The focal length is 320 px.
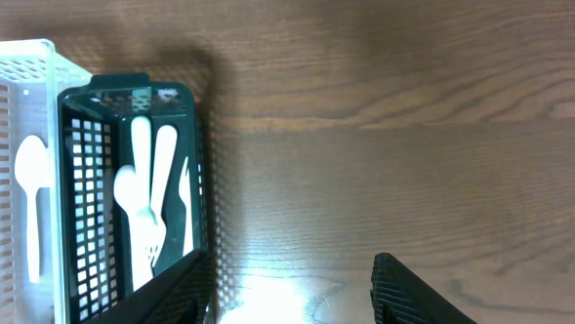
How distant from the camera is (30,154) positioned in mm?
365

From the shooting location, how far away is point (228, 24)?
374 millimetres

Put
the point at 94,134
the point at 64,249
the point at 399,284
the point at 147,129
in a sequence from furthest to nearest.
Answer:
the point at 147,129 → the point at 94,134 → the point at 64,249 → the point at 399,284

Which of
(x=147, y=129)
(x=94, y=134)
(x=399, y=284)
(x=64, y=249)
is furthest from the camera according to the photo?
(x=147, y=129)

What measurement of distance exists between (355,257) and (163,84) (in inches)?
10.84

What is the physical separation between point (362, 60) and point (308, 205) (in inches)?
7.17

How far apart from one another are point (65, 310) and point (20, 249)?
0.484 feet

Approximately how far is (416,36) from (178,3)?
28.6cm

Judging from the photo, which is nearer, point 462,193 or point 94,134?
point 94,134

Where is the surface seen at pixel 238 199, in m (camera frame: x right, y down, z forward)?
(-0.057, 0.044, 0.371)

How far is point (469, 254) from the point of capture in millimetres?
365

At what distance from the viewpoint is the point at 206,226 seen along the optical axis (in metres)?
0.363

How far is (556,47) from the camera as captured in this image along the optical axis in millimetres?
366

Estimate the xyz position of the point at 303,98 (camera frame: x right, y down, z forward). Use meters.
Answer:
(0.018, -0.075, 0.371)

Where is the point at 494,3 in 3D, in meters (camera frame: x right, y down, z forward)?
(0.245, -0.188, 0.368)

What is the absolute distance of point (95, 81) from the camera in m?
0.286

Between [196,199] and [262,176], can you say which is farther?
[262,176]

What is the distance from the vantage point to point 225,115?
0.373 metres

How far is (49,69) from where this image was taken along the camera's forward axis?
0.289 meters

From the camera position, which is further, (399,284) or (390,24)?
(390,24)

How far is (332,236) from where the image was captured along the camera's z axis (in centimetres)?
36.8

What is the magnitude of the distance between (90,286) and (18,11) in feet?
1.107

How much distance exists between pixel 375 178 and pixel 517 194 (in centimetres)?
16.8
